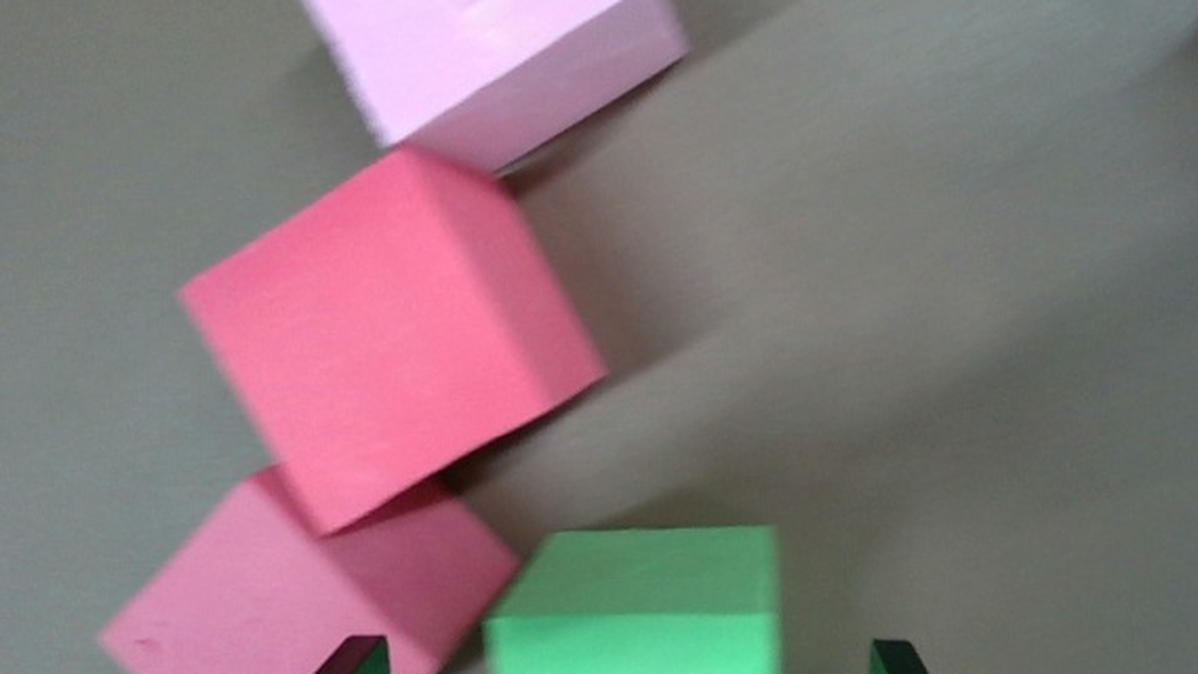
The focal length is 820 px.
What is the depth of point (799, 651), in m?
0.231
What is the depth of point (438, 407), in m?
0.170
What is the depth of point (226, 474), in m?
0.242
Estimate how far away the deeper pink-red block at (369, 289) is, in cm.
17.0
